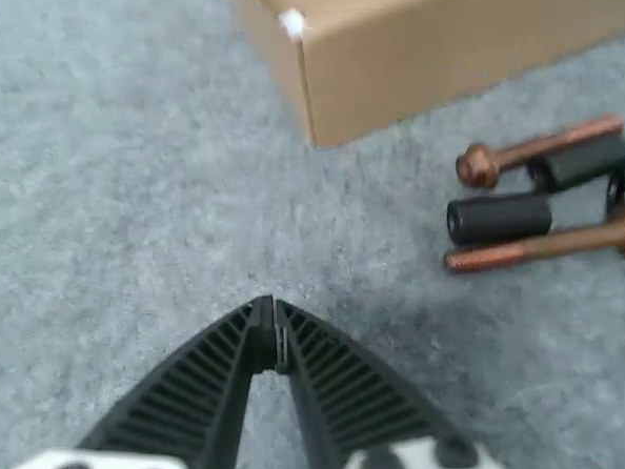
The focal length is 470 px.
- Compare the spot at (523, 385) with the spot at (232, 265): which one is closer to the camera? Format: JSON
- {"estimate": "spot at (523, 385)"}
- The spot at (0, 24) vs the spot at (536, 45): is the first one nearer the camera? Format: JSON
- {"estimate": false}
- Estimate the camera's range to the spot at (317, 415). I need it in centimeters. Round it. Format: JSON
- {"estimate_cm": 9}
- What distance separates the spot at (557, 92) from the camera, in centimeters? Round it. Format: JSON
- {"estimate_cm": 23}
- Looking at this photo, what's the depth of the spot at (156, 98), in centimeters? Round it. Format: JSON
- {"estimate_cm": 25}
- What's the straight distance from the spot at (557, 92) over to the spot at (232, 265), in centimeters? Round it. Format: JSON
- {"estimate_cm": 17}
